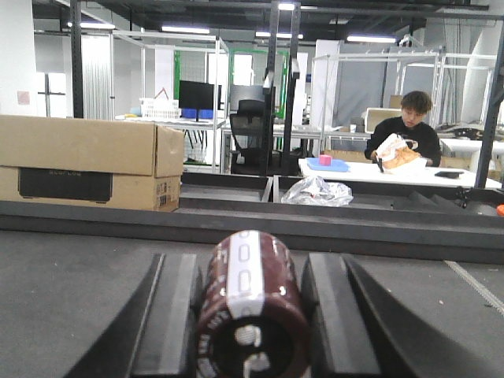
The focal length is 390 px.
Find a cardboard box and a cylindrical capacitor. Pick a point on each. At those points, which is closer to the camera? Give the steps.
Cardboard box: at (57, 161), depth ≈ 96.1 cm
Cylindrical capacitor: at (253, 324), depth ≈ 9.0 cm
Comparison: 9.0 < 96.1
Closer to the camera: cylindrical capacitor
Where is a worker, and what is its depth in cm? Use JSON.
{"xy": [408, 125], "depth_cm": 234.1}
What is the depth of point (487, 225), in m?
1.056
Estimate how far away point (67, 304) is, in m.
0.670
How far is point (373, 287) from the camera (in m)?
0.091
